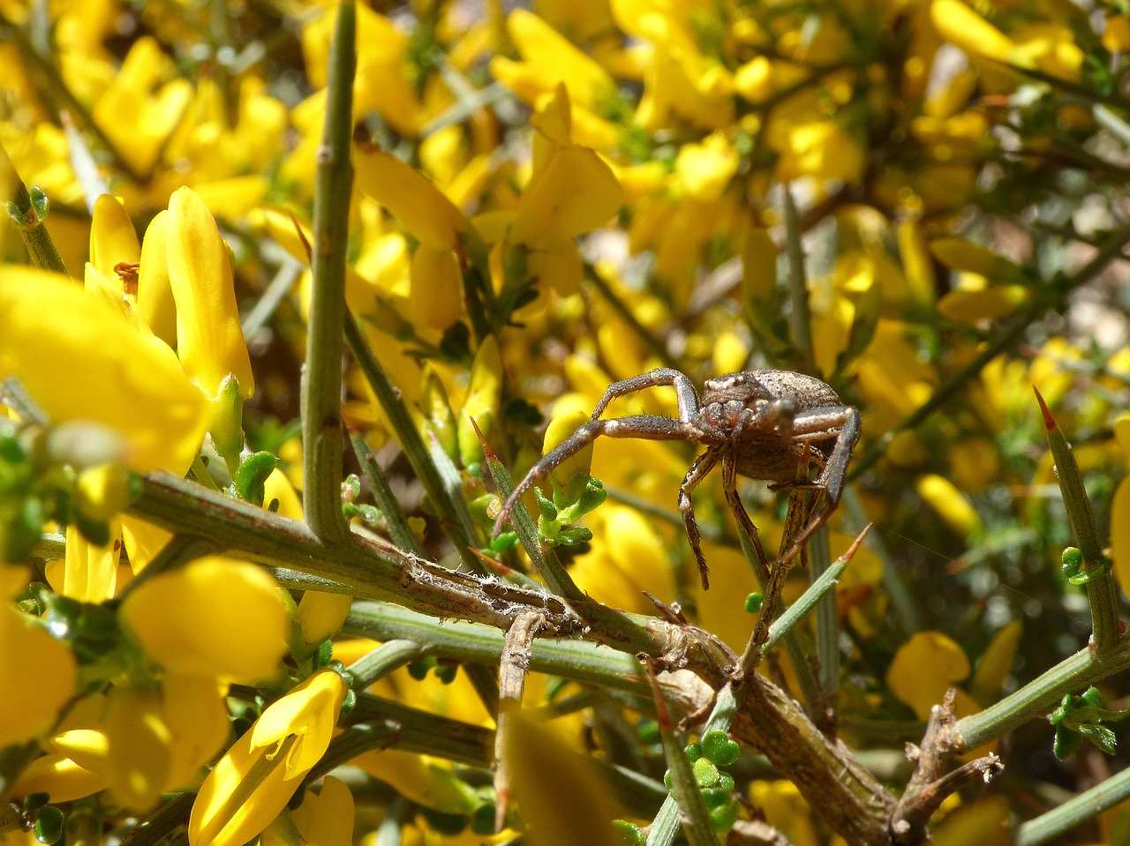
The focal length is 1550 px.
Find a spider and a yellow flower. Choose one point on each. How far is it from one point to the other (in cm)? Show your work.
Spider: at (731, 438), depth ≈ 6.4 cm
Yellow flower: at (204, 298), depth ≈ 6.9 cm
Gap across the image ≈ 2.4 cm
Depth gap = 6.9 - 6.4 = 0.5 cm
Total distance = √(gap across the image² + depth gap²) = √(2.4² + 0.5²) = 2.5 cm
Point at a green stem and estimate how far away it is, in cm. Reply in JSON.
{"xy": [1085, 536], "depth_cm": 6.5}
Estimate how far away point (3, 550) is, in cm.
5.0
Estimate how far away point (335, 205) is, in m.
0.05
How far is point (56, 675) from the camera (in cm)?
5.3
